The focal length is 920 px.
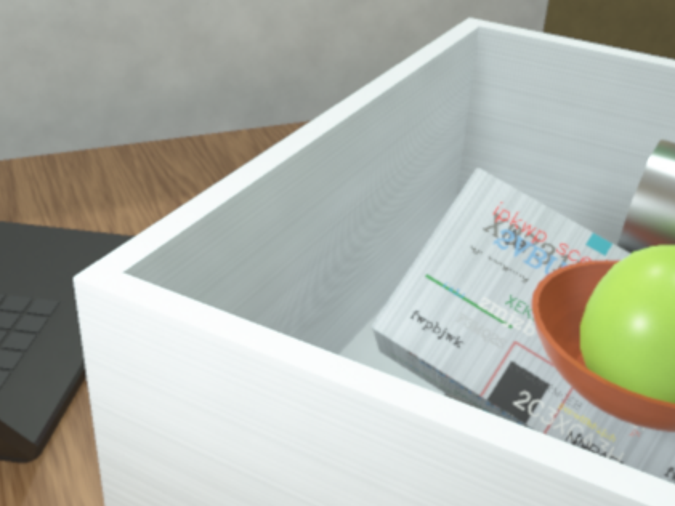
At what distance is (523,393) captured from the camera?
441 millimetres

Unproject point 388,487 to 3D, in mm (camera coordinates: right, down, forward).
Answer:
(18, 83, 322)

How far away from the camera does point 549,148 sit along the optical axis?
0.659 m

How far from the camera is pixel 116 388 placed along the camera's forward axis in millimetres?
377

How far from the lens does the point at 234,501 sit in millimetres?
372

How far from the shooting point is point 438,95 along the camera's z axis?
614 mm

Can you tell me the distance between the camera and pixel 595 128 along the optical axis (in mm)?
636

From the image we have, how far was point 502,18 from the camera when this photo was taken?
3.386 feet

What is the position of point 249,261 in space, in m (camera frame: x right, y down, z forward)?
(-0.043, 0.004, 0.452)

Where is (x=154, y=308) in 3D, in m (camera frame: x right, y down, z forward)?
(-0.068, 0.021, 0.343)

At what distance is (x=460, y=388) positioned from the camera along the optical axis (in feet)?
1.506

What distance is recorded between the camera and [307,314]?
1.744ft
